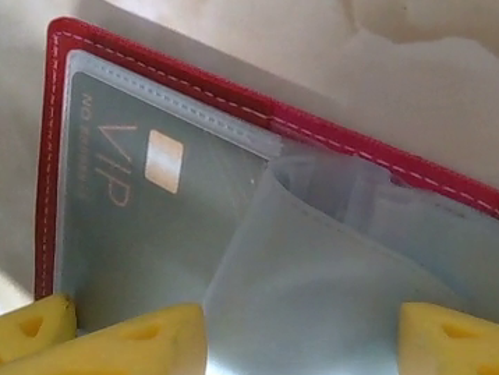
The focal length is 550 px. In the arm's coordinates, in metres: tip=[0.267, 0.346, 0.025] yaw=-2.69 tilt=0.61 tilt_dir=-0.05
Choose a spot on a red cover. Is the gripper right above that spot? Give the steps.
Red cover: at (70, 34)
Going straight down, the gripper lands at: (322, 311)
Gap right in the picture: about -0.069 m
Gap up in the picture: about 0.050 m
Picture right, in the arm's axes = (cos(yaw), sin(yaw)) = (cos(-2.69), sin(-2.69)) = (-0.900, -0.436)
Picture up, in the arm's axes = (-sin(yaw), cos(yaw)) = (0.436, -0.900)
Move = gap right * picture right + gap up * picture up = -0.069 * (-0.900, -0.436) + 0.050 * (0.436, -0.900) = (0.084, -0.015) m
New position = tip + move = (0.267, 0.346) + (0.084, -0.015) = (0.351, 0.331) m
Length of the move = sqrt(0.084^2 + (-0.015)^2) = 0.085 m
Lined up (within 0.02 m)? 0.085 >= 0.02, so no
